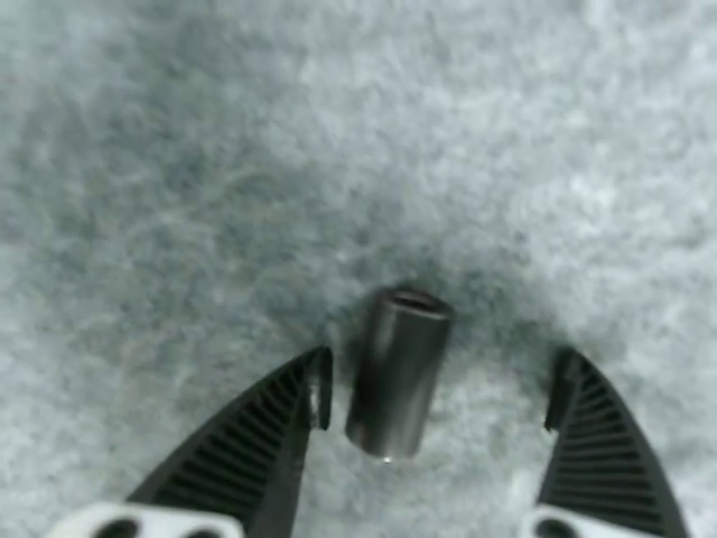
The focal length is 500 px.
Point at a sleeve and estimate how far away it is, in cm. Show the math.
Location: (398, 376)
Edge pixels: (359, 363), (435, 384)
Size in the image = √((435 − 359)² + (384 − 363)²) = 79 px
True size ≈ 1.9 cm
Distance from the camera = focal length × true size / size in the image = 500 × 1.9 / 79 = 12.0 cm
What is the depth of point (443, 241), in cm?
12.5
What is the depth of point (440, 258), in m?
0.13
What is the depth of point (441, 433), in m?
0.14
